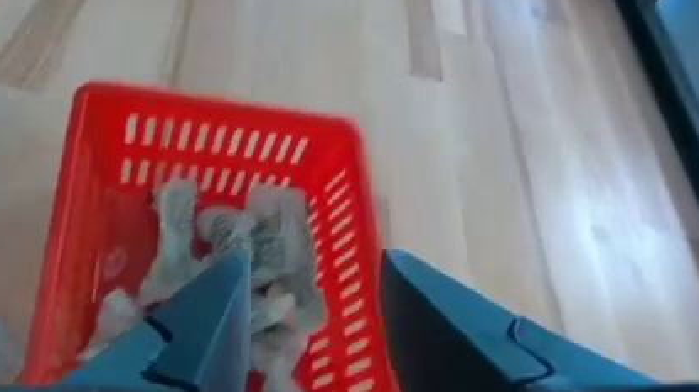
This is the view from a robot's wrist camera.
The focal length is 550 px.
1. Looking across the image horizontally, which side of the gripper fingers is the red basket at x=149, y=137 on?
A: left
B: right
A
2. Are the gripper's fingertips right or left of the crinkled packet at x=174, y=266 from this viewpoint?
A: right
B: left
A
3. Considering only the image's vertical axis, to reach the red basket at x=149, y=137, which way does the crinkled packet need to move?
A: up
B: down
A
